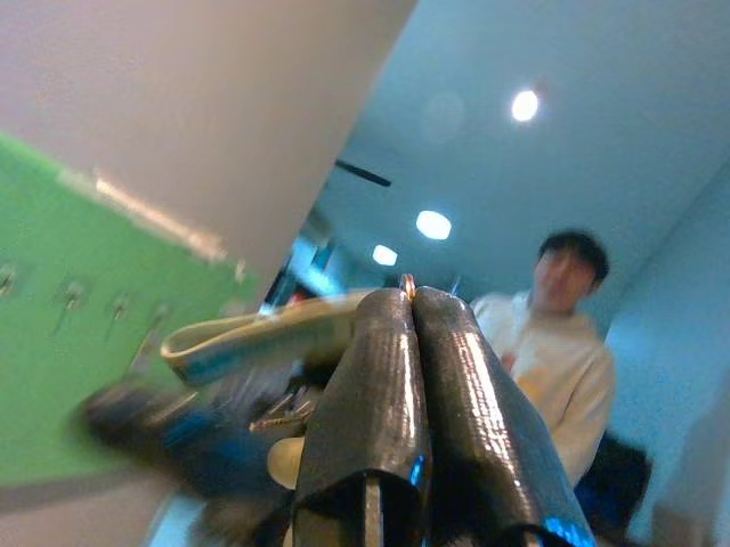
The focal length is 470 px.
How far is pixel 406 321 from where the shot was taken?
80 millimetres

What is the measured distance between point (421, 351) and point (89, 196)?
661mm

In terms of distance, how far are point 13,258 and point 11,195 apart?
73 mm

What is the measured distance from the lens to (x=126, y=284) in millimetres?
684

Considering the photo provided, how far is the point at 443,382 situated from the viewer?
0.07 m

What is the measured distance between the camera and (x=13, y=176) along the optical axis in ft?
1.71

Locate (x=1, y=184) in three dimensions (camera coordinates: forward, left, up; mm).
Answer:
(512, 408, 98)

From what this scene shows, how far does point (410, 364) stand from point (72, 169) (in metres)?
0.67

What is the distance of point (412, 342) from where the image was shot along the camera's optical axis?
73 millimetres

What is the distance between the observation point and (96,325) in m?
0.65

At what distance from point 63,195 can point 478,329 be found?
646mm

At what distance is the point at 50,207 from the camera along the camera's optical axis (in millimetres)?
564

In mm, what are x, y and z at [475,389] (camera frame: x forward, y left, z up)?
(64, -15, -16)

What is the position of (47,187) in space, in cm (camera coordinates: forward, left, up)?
(55.5, 38.7, 10.2)

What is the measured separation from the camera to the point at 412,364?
68 mm

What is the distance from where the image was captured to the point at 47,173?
1.816 feet
